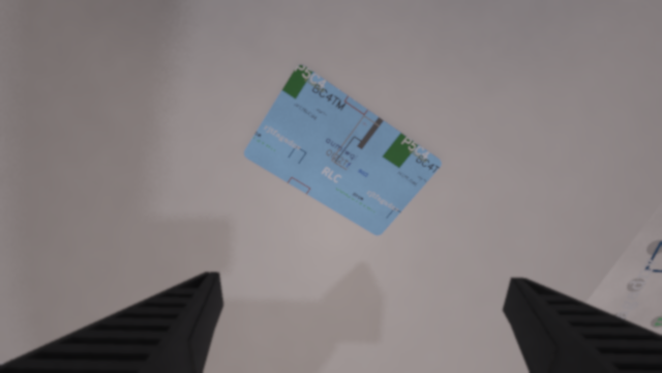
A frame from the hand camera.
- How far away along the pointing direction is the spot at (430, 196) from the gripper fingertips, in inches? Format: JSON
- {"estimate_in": 3.6}
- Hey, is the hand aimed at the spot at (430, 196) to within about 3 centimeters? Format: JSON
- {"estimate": false}
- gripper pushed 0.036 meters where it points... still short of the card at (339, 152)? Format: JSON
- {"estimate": true}
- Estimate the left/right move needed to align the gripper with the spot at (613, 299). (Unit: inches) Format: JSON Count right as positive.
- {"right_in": 6.3}
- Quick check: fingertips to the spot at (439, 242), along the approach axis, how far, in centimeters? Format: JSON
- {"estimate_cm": 9.1}
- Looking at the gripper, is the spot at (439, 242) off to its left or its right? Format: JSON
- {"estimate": "right"}
